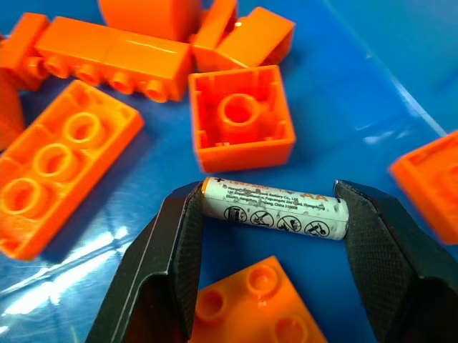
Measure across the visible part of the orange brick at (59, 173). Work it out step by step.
Actual span ≈ 3.1 cm
Opposite edges: (17, 139), (86, 194)
Span in the image = √((86 - 17)² + (194 - 139)²) = 88 px
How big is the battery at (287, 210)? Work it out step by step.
Actual span ≈ 4.8 cm
Opposite edges: (203, 195), (348, 221)
Span in the image = √((348 - 203)² + (221 - 195)²) = 147 px
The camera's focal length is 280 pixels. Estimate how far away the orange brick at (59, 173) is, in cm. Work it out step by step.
Depth = focal length × actual span / span in the image = 280 × 3.1 / 88 = 9.9 cm
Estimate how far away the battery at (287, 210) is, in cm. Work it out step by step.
Depth = focal length × actual span / span in the image = 280 × 4.8 / 147 = 9.1 cm
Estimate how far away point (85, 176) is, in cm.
9.7
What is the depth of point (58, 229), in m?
0.097
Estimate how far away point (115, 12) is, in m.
0.108
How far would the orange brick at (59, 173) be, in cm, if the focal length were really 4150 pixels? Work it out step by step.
Depth = focal length × actual span / span in the image = 4150 × 3.1 / 88 = 146.2 cm
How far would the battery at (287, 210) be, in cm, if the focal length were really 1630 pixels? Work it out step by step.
Depth = focal length × actual span / span in the image = 1630 × 4.8 / 147 = 53.2 cm
